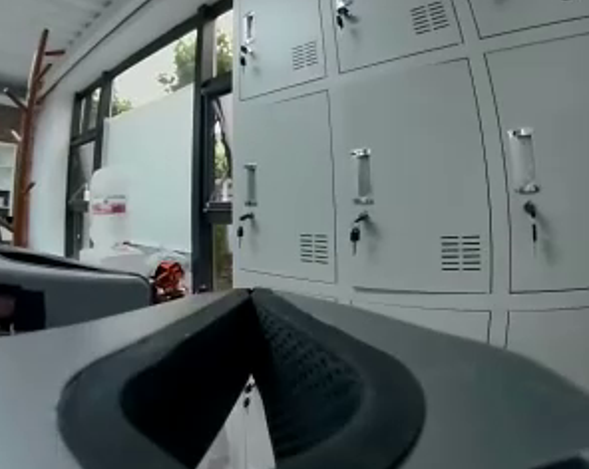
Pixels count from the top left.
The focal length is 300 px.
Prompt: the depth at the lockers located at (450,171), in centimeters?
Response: Approximately 50.6 cm

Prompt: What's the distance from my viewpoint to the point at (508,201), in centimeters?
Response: Approximately 46.5 cm

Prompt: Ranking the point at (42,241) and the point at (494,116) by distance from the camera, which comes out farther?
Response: The point at (42,241)

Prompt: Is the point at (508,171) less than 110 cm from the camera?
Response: Yes

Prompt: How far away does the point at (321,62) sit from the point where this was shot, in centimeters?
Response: Approximately 60.2 cm

